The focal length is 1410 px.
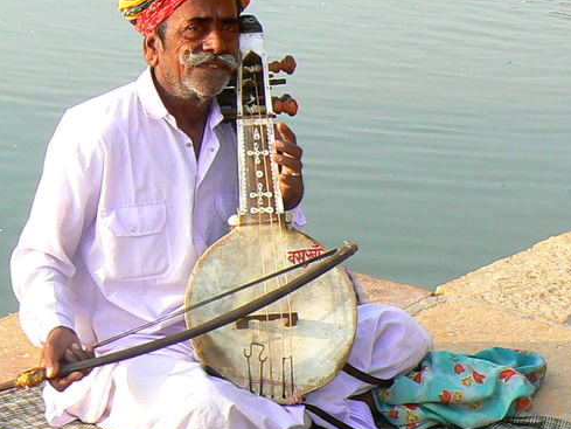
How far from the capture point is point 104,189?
9.85ft

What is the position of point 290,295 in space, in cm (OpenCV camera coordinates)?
(1, 17, 305)

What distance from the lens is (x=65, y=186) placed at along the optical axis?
2989 millimetres

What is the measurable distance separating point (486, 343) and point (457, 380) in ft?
1.70

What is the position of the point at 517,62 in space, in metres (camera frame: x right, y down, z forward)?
(1.53, -1.01, 9.50)

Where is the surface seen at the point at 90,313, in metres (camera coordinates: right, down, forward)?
(-0.43, 0.22, 3.09)

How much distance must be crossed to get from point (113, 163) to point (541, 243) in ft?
6.08

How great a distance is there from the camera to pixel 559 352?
11.9ft

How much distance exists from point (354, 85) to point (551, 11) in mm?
2868

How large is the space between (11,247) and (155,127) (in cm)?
329

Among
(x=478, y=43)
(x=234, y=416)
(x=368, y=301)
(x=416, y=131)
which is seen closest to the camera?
(x=234, y=416)

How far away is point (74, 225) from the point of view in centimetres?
301

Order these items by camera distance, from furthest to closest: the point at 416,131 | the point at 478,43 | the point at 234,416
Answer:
the point at 478,43 → the point at 416,131 → the point at 234,416

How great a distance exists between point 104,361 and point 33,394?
1.83ft

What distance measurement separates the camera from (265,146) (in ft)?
9.84

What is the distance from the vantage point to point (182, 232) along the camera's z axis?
10.1 ft

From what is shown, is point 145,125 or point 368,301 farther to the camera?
point 368,301

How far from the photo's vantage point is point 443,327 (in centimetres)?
376

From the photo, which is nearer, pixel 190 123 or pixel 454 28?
pixel 190 123

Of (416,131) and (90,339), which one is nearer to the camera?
(90,339)

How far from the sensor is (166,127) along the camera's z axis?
307cm

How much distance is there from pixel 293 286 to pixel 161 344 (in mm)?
291

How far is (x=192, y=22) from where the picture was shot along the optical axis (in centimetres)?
299
